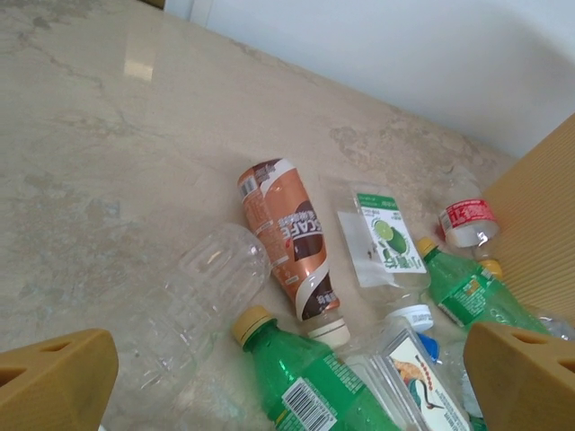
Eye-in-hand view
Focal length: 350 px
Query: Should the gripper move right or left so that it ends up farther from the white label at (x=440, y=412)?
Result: left
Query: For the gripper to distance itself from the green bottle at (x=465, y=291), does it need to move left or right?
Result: left
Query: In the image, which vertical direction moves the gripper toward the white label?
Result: down
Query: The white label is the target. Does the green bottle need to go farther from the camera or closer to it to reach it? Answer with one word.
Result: closer
